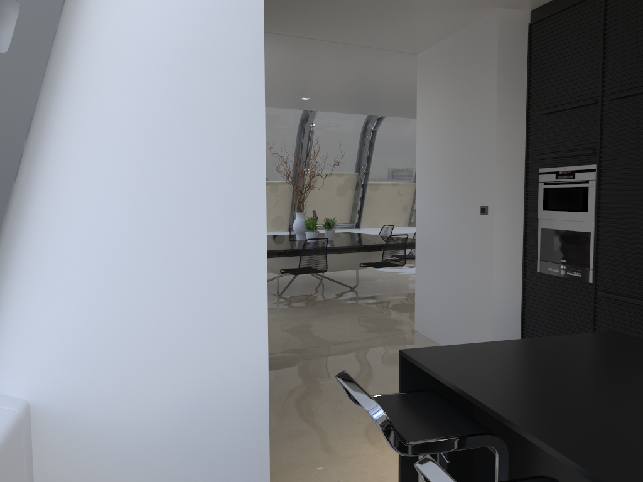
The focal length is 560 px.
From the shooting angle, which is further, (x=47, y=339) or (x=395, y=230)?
(x=395, y=230)

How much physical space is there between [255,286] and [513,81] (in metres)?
3.05

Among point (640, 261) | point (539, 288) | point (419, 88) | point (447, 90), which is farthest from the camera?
point (419, 88)

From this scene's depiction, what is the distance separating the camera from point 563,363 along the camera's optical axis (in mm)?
1977

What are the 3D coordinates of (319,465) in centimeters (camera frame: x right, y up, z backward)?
(-1, -121, -300)

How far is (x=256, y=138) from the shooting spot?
2.40 meters

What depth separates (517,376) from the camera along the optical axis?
1836 millimetres

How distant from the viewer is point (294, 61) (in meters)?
6.01

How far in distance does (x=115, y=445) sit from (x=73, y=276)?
0.74m

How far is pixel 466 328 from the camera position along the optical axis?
4928 millimetres

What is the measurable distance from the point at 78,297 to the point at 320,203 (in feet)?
30.9

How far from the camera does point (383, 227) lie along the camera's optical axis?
1020 centimetres

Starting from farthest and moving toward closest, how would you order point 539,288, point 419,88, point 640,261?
point 419,88 > point 539,288 > point 640,261

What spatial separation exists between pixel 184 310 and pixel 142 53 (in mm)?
1080

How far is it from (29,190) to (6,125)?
26 centimetres

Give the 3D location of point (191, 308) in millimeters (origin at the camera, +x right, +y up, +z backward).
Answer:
(-557, -290, -2390)

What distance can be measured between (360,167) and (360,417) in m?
8.51

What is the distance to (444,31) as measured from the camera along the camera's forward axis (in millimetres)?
4933

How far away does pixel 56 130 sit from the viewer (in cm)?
220

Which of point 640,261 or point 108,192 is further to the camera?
point 640,261

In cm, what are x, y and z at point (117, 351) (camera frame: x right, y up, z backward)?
(-85, -46, -233)

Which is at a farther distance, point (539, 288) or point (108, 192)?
point (539, 288)

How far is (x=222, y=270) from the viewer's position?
2410 mm
